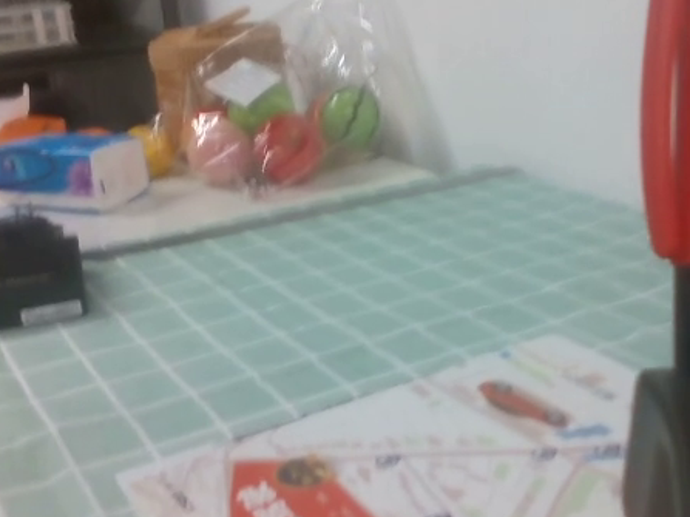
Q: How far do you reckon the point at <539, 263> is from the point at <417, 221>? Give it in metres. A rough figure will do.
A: 0.17 m.
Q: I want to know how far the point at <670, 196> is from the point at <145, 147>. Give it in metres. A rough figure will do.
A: 1.04 m.
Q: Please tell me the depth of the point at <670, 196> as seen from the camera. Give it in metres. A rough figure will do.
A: 0.12 m.
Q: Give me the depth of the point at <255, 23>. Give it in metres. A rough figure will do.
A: 1.18 m.
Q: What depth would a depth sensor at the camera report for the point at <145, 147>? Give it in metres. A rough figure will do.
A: 1.11 m.
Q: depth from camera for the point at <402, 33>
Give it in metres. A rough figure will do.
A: 1.16 m.
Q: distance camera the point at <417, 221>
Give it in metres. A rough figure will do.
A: 0.88 m.
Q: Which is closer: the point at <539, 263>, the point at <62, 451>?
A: The point at <62, 451>.
